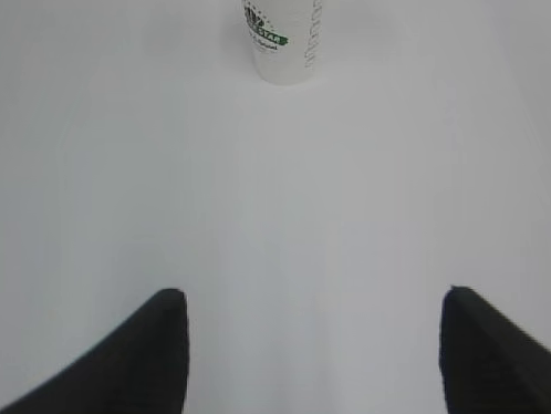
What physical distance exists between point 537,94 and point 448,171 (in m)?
0.126

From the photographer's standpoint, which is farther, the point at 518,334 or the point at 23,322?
the point at 23,322

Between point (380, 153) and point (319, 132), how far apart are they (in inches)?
2.20

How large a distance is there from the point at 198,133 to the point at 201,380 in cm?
21.1

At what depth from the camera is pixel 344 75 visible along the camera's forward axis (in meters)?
0.503

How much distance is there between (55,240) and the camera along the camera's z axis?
415 mm

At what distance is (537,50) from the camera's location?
1.668ft

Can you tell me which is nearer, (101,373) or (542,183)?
(101,373)

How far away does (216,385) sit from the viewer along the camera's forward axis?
347 mm

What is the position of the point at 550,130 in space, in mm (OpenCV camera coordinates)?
(233, -65, 452)

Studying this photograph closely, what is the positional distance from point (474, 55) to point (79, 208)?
1.243 ft

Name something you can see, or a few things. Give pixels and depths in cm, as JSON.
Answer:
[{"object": "paper cup", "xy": [282, 6], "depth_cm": 41.6}]

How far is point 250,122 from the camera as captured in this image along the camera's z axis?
47.5 cm

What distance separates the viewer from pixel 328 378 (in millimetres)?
345

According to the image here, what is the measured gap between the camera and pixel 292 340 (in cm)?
36.1

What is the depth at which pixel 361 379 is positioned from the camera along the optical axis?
344 mm

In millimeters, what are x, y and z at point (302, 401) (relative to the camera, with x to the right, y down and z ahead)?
(17, 118, 339)

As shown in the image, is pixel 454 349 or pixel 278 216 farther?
pixel 278 216
